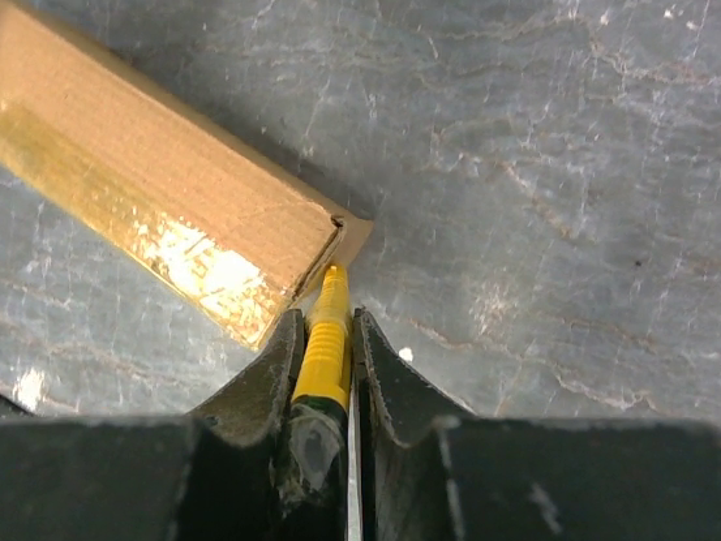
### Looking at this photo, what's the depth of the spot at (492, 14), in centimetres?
23.5 cm

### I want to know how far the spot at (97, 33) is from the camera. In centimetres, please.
26.8 cm

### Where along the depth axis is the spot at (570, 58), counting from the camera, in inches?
9.1 in

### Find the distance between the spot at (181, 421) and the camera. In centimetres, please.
3.6 cm

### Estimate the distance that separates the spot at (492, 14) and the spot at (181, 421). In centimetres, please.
24.9 cm

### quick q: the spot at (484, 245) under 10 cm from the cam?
no

